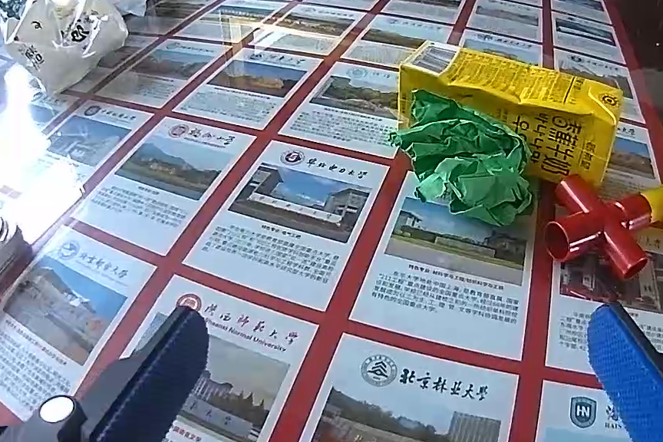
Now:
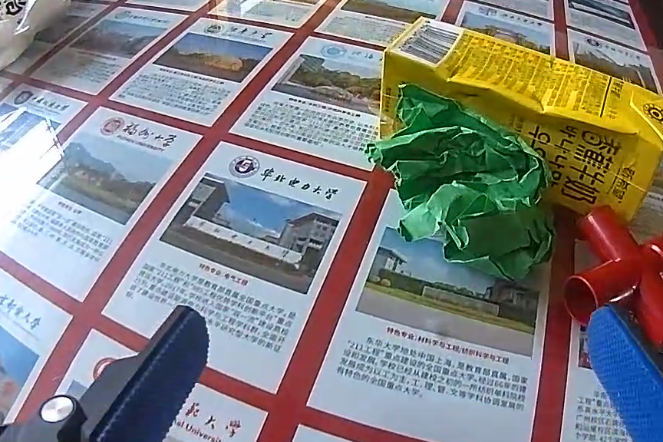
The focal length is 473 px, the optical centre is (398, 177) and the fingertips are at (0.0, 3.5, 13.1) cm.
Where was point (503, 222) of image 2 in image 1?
[492, 180]
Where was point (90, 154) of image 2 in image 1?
[162, 151]
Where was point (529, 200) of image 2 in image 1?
[513, 169]
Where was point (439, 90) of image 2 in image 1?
[442, 92]
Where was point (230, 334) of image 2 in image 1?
[288, 272]
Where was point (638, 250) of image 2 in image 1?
[603, 206]
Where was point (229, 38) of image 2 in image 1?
[270, 64]
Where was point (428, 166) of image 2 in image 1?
[436, 148]
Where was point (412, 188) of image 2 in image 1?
[424, 164]
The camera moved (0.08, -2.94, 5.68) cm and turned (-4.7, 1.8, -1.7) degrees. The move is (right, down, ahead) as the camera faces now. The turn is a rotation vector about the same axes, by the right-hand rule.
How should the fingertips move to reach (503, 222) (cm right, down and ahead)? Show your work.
Match in image 1: (492, 180)
Lens distortion: small
Corrected for the turn = (492, 180) rotated by (4.7, -1.8, 1.7) degrees = (477, 144)
Shift in y = 144 − 222 = -78 px
Pixels from centre = 144 − 177 = -33 px
Depth = (focal length × move down − pixels from centre × move ahead) / shift = (473 × (-2.94) − (-33) × 5.68) / (-78) = (-1390.62 − (-187.44)) / (-78) = -1203.18 / (-78) = 15.4 cm
Right of the camera = (x − centre x) × depth / focal length = (503 − 398) × 15.4 / 473 = 3.4 cm
Down from the camera = (y − centre y) × depth / focal length = (222 − 177) × 15.4 / 473 = 1.5 cm
Offset = (right, down, depth) − fingertips = (3.4, 1.5, 15.4) − (0.0, 3.5, 13.1) = (3.4, -2.0, 2.3) cm
Is that point where the fingertips would close? no
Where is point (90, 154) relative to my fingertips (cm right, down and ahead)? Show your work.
Match in image 1: (162, 151)
Lens distortion: too large to triangulate
Depth by eye ≈ 19.5 cm
Right of the camera ≈ -15.0 cm
Down from the camera ≈ -1.1 cm
Offset = (right, down, depth) − fingertips = (-15.0, -1.1, 19.5) − (0.0, 3.5, 13.1) = (-15.0, -4.6, 6.4) cm
Is that point where the fingertips would close? no
